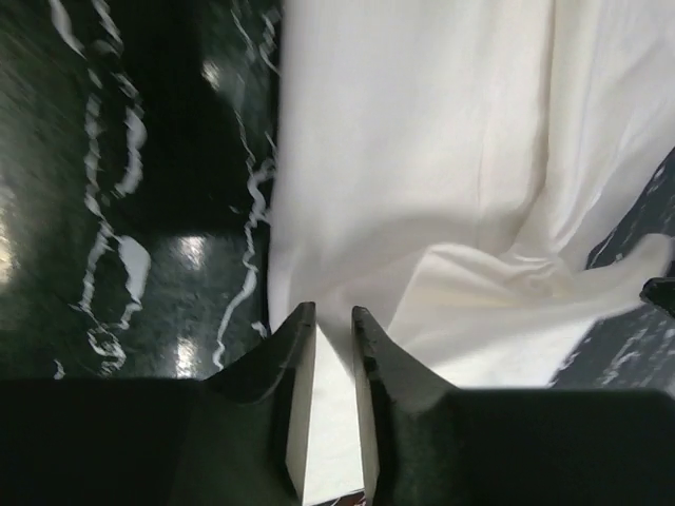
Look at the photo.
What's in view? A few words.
White cloth, dark marbled surface, black gripper fingers
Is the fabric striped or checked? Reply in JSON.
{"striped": false, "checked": false, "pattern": "plain"}
Which of these two is further from the camera: pixel (297,367), the white cloth at (422,158)?
The white cloth at (422,158).
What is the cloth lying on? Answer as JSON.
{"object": "cloth", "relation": "on", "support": "dark, shiny marbled surface"}
What is the depth separation between pixel (166,456) and pixel (497,333), the farther of the two?
20.0 centimetres.
Need depth of pixel (286,467) from the camera.
6.3 centimetres.
